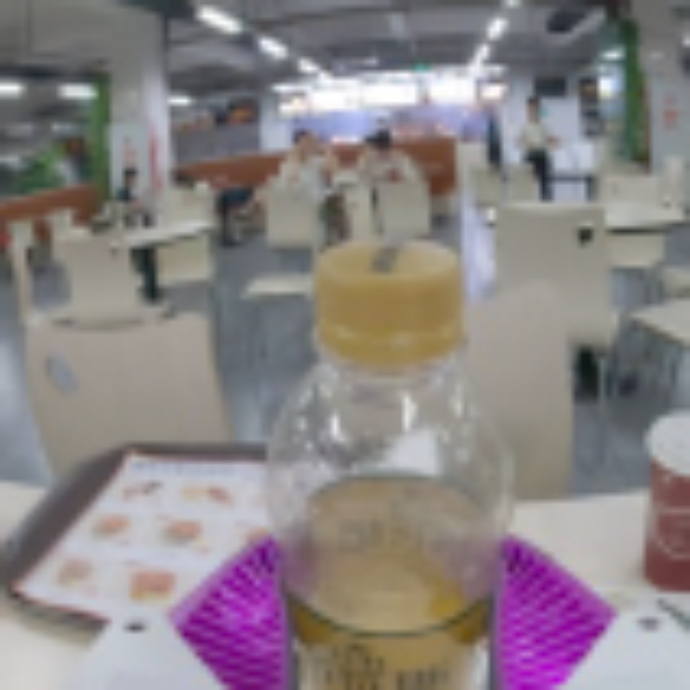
For this image, is the white tray seen at (133,537) less than 0.71 feet away from the camera?
Answer:
nope
Distance of the spot at pixel (218,556) relative to the spot at pixel (179,237), in feet? Leave out the unit.
Answer:
7.7
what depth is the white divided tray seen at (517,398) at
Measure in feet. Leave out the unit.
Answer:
no white divided tray in this image
I want to know how far the spot at pixel (48,107) is from the camera. Measure in feet. Leave out the unit.
Answer:
22.7
